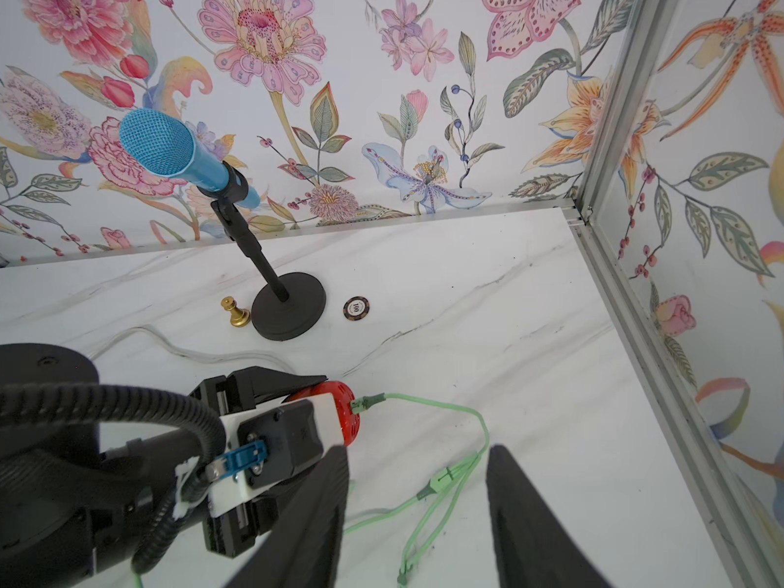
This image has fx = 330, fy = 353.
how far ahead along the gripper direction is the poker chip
In the pointing direction, the distance still to close between the jaws and the poker chip is 36.8 cm.

